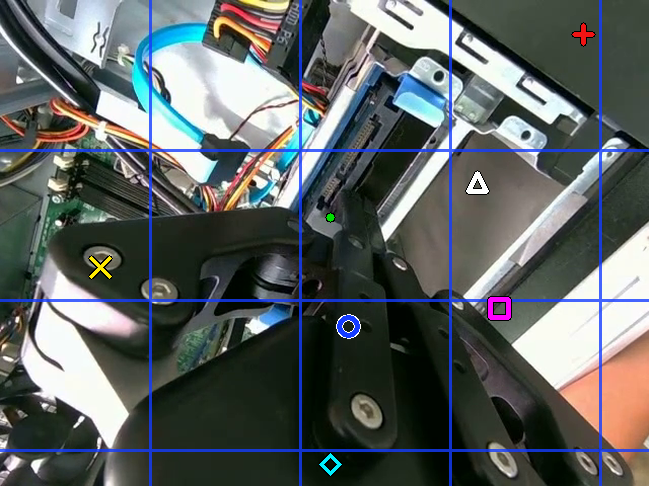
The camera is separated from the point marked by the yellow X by 3 inches.
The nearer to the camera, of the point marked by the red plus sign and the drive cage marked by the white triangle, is the point marked by the red plus sign.
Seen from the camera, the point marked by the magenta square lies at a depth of 6 inches.
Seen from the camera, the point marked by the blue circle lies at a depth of 3 inches.
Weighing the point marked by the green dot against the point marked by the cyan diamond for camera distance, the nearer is the point marked by the cyan diamond.
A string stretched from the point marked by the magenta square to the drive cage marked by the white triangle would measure 4 inches.
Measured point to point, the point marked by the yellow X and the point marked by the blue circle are 2 inches apart.
